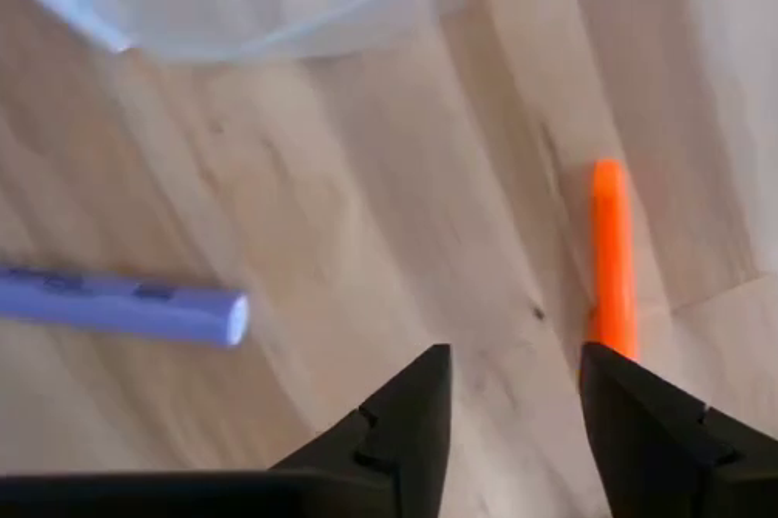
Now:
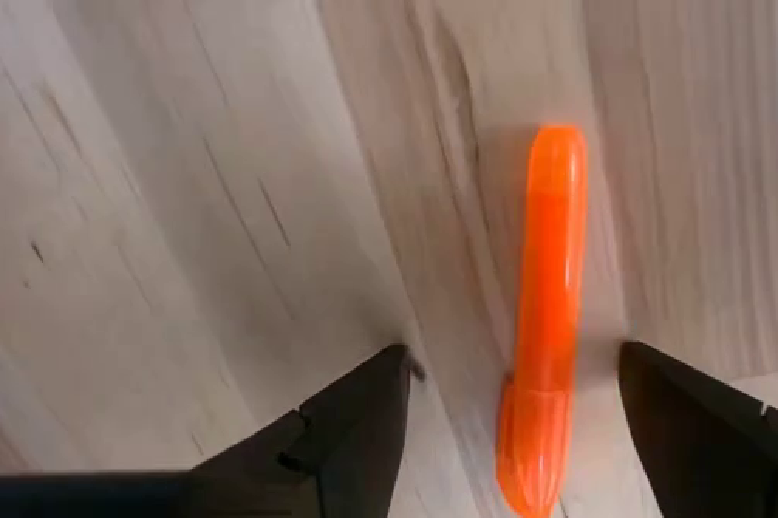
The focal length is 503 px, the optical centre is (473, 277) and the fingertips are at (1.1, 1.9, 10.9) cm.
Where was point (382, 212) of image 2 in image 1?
[513, 219]
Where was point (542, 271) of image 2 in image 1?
[608, 240]
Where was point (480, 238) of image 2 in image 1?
[567, 228]
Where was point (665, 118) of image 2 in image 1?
[660, 149]
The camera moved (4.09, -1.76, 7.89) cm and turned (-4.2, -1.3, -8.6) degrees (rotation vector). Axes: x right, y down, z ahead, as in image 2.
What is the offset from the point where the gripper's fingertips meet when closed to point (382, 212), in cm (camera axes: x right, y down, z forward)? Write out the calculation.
Same point in image 1: (513, 219)
Lens distortion: small
With the camera's turn undone = (513, 219) rotated by (4.2, 1.3, 8.6) degrees = (536, 189)
Shift in x = 536 - 382 = 154 px
Pixels from centre = 536 - 473 = 63 px
Depth = (focal length * move right - pixels from centre * move ahead) / shift = (503 * 4.09 - 63 * 7.89) / 154 = (2057.27 - 497.07) / 154 = 1560.2 / 154 = 10.1 cm
Right of the camera = (x - centre x) * depth / focal length = (382 - 473) * 10.1 / 503 = -1.8 cm
Down from the camera = (y - centre y) * depth / focal length = (212 - 277) * 10.1 / 503 = -1.3 cm
From the fingertips = (right, down, depth) - fingertips = (-1.8, -1.3, 10.1) - (1.1, 1.9, 10.9) = (-2.9, -3.2, -0.8) cm
Between the fingers? no
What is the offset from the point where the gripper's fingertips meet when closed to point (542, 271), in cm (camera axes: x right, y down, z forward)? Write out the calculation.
Same point in image 1: (608, 240)
Lens distortion: small
With the camera's turn undone = (608, 240) rotated by (4.2, 1.3, 8.6) degrees = (628, 224)
Shift in x = 628 - 542 = 86 px
Pixels from centre = 628 - 473 = 155 px
Depth = (focal length * move right - pixels from centre * move ahead) / shift = (503 * 4.09 - 155 * 7.89) / 86 = (2057.27 - 1222.95) / 86 = 834.32 / 86 = 9.7 cm
Right of the camera = (x - centre x) * depth / focal length = (542 - 473) * 9.7 / 503 = 1.3 cm
Down from the camera = (y - centre y) * depth / focal length = (271 - 277) * 9.7 / 503 = -0.1 cm
From the fingertips = (right, down, depth) - fingertips = (1.3, -0.1, 9.7) - (1.1, 1.9, 10.9) = (0.2, -2.0, -1.2) cm
Between the fingers? no
